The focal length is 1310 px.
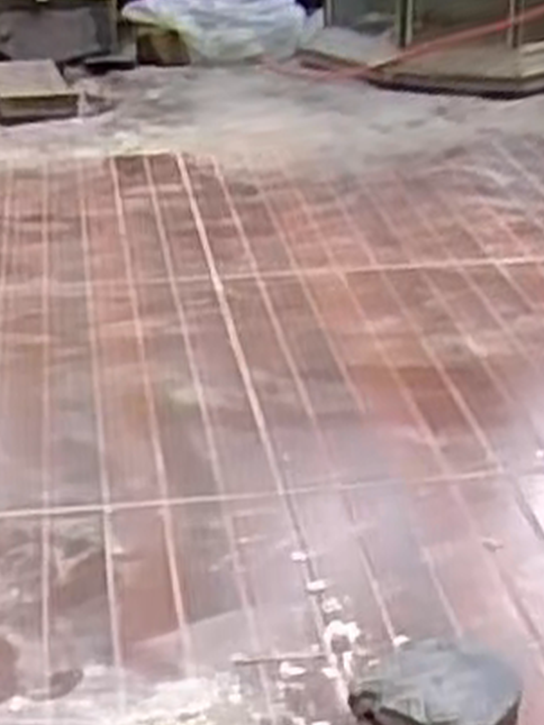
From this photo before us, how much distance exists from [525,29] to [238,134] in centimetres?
61.7

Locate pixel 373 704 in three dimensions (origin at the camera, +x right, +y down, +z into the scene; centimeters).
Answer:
(5.5, 18.4, 69.7)

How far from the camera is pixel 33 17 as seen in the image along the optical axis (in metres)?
2.251

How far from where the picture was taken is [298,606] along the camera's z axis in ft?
2.609

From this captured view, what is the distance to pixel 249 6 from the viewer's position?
244.9cm

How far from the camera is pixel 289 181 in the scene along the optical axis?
161.1cm

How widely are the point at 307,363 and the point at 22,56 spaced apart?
1261 mm

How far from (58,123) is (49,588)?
132.6cm

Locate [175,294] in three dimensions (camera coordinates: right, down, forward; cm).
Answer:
(-9.3, -6.5, 127.7)

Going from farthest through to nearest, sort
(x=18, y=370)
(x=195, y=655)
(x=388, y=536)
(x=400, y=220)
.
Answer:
(x=400, y=220)
(x=18, y=370)
(x=388, y=536)
(x=195, y=655)

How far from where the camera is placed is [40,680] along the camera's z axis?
0.727 metres

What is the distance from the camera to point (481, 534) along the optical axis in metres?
0.869

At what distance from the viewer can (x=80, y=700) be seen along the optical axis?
0.713 meters

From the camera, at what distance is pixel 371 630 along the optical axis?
773 millimetres

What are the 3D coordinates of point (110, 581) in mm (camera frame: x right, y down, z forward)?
(-101, 137, 818)

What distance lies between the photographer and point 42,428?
39.68 inches

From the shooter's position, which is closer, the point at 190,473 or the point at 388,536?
the point at 388,536

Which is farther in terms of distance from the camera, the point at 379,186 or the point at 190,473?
the point at 379,186

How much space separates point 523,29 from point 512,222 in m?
0.820

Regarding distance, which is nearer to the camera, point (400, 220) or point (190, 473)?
point (190, 473)

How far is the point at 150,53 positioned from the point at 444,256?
1116mm

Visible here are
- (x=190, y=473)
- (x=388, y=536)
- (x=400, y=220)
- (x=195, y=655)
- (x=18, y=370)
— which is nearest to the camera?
(x=195, y=655)

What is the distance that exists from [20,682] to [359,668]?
191mm
